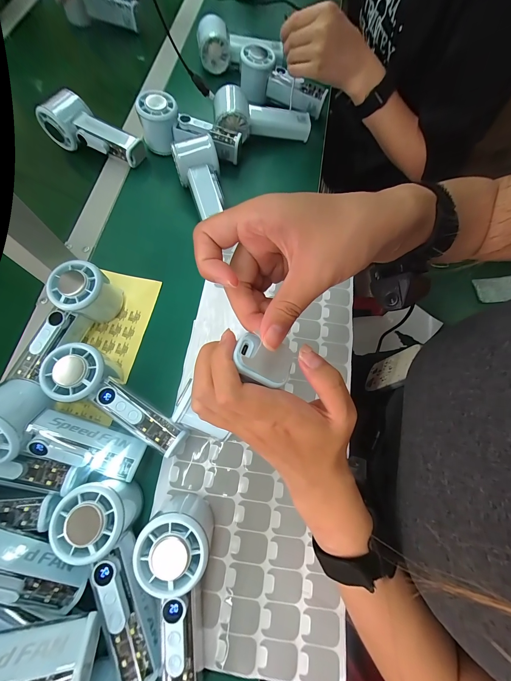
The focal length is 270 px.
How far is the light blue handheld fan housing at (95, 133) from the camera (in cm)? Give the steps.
Opposite edges: (43, 103), (135, 168)
Actual span ≈ 17.1 cm
Span in pixels = √((135 − 43)² + (168 − 103)²) = 113 px
Depth = focal length × actual span / span in pixels = 270 × 17.1 / 113 = 40.9 cm
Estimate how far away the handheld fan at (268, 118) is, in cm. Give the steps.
Opposite edges: (213, 100), (308, 138)
Actual span ≈ 16.5 cm
Span in pixels = √((308 − 213)² + (138 − 100)²) = 102 px
Depth = focal length × actual span / span in pixels = 270 × 16.5 / 102 = 43.7 cm
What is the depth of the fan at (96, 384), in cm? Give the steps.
Opposite edges: (42, 361), (186, 434)
Actual span ≈ 16.7 cm
Span in pixels = √((186 − 42)² + (434 − 361)²) = 161 px
Depth = focal length × actual span / span in pixels = 270 × 16.7 / 161 = 28.0 cm
